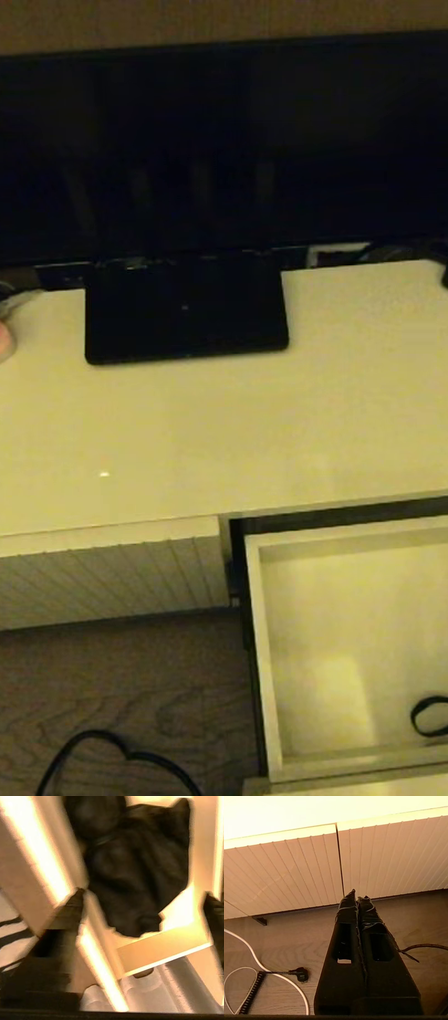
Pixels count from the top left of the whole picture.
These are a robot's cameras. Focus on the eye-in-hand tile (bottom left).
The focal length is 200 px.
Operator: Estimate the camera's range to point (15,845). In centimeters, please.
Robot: About 54.3 cm
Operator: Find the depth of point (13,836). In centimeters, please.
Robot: About 53.2 cm
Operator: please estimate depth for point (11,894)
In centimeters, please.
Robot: About 61.4 cm
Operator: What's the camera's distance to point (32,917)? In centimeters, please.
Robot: About 67.6 cm
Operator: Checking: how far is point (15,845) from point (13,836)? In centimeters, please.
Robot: About 2.3 cm
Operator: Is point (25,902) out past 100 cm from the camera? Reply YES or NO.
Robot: NO
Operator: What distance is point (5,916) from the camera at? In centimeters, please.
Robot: About 64.7 cm
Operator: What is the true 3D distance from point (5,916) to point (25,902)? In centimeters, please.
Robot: About 7.9 cm
